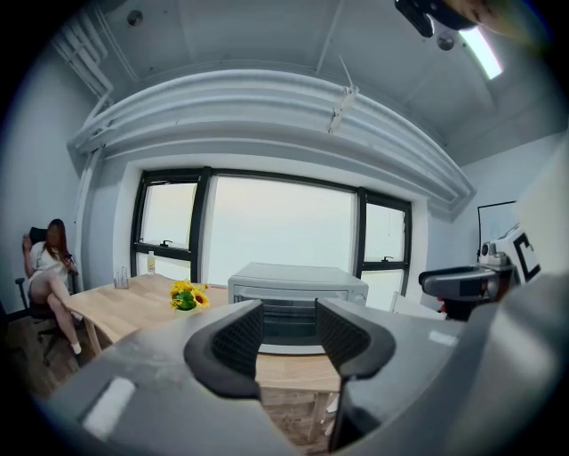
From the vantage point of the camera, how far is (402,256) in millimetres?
1476

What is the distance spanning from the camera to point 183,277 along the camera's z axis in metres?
1.15

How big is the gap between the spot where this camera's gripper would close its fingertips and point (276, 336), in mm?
370

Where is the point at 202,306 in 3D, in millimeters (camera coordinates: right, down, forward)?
(-339, 301, 440)

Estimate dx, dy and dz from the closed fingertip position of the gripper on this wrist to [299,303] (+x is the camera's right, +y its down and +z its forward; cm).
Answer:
(2.0, 12.4, 19.6)

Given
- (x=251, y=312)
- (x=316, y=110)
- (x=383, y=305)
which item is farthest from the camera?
(x=383, y=305)

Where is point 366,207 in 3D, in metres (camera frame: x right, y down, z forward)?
(0.911, -0.277, 1.405)

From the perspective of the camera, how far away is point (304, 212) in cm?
135.2

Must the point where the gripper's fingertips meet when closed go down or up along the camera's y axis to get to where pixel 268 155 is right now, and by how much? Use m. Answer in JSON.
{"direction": "up", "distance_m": 0.665}

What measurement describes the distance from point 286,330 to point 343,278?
25.0cm

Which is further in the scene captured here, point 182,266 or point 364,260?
point 364,260

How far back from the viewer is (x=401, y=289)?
1449 mm

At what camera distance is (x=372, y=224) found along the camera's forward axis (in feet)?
4.66

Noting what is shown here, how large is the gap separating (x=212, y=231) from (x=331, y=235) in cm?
122.1

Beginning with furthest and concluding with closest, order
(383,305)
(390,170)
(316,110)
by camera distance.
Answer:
1. (383,305)
2. (390,170)
3. (316,110)

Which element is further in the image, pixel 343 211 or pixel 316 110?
pixel 343 211

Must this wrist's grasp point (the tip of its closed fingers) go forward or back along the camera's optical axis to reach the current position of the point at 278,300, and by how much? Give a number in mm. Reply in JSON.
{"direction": "forward", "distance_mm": 196}

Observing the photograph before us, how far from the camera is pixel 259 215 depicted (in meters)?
1.30

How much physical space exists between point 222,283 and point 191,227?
638 mm

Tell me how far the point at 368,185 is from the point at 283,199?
937 mm

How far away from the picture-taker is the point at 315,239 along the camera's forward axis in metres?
1.36

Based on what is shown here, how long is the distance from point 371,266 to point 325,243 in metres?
0.62

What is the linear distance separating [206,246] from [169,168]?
1009mm

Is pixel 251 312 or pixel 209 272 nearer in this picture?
pixel 251 312

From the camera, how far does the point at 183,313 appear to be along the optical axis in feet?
1.33

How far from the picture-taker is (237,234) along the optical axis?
1.27 metres

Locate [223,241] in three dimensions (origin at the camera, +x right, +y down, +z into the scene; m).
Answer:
(-0.638, 0.107, 1.259)
